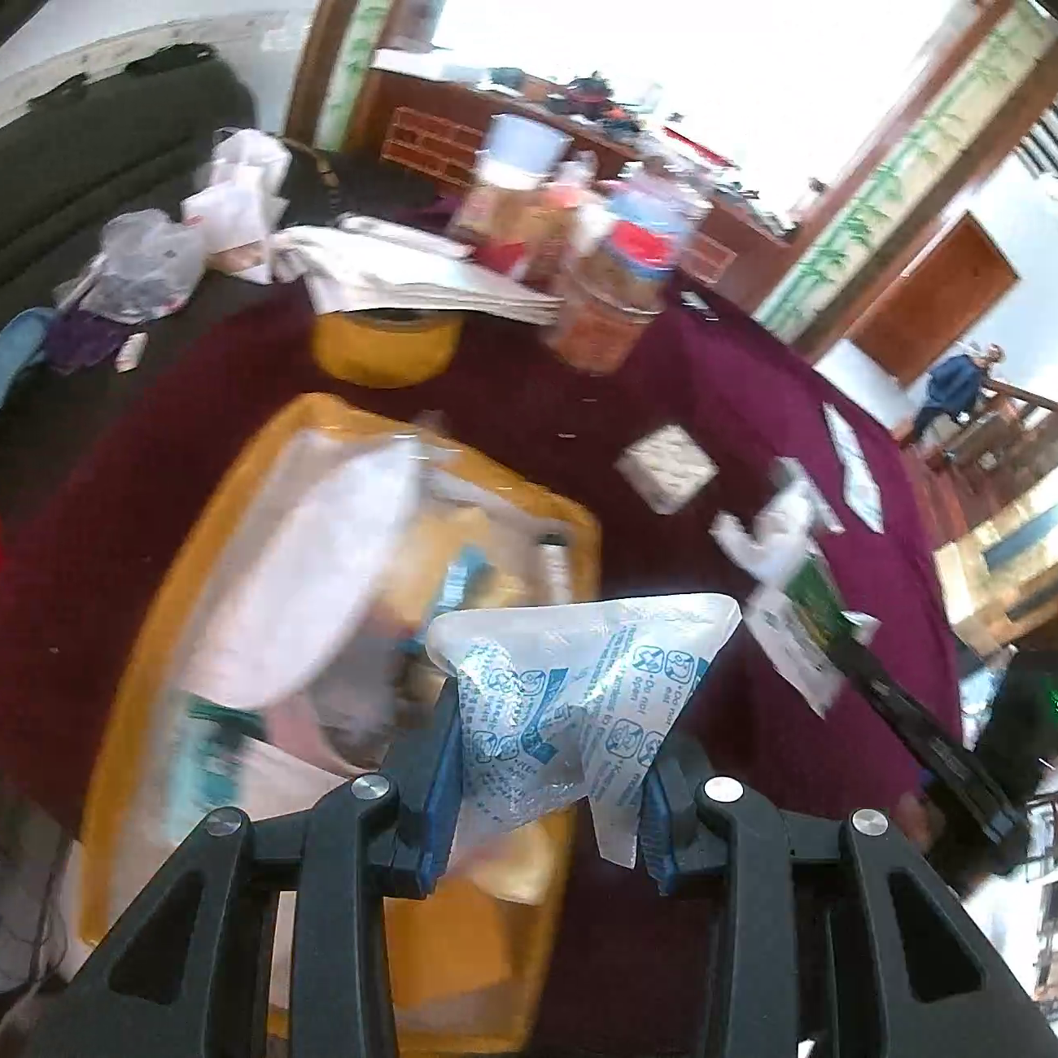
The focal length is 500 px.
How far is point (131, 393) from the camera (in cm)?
53.9
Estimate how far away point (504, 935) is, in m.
0.17
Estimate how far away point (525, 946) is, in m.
0.17
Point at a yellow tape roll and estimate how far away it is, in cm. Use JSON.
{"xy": [385, 347], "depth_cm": 30.2}
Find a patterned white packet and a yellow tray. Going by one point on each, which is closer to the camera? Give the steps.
Patterned white packet: at (666, 465), depth ≈ 37.6 cm
Yellow tray: at (169, 619), depth ≈ 16.5 cm
Depths: 16.5 < 37.6
Closer: yellow tray
